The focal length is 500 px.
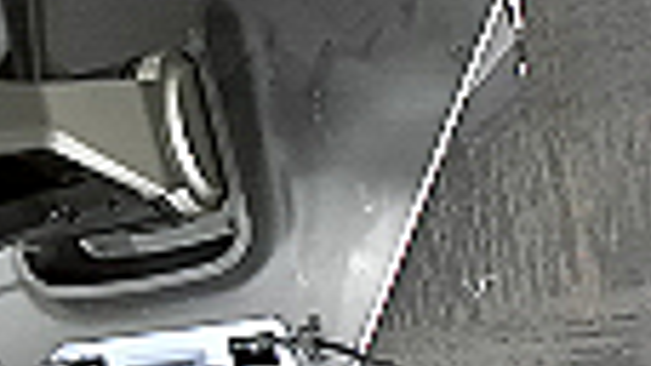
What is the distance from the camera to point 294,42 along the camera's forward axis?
390 mm

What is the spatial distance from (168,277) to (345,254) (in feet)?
0.464

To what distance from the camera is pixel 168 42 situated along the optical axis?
43.1 cm

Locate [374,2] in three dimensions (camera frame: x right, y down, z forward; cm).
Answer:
(3.6, -13.6, 37.9)

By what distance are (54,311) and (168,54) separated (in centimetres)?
26.4

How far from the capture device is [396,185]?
0.384 m

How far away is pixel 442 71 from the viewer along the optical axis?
37.4cm

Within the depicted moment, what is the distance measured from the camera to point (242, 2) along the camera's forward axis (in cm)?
39.4

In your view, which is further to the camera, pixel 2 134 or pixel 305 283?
pixel 305 283

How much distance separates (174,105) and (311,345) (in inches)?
8.50

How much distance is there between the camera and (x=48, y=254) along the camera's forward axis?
434 millimetres

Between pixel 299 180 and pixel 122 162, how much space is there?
14.7 centimetres

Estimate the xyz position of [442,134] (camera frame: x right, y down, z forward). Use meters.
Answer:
(0.086, -0.036, 0.377)

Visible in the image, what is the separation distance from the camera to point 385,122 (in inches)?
15.06

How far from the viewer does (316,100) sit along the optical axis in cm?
39.0

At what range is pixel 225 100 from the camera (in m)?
0.393

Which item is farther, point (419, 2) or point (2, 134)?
point (419, 2)

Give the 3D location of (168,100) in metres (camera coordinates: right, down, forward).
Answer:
(-0.106, -0.056, 0.330)

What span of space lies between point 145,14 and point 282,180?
20.0 cm

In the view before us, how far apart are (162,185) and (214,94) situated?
8.6cm

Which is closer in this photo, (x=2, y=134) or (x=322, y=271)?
(x=2, y=134)
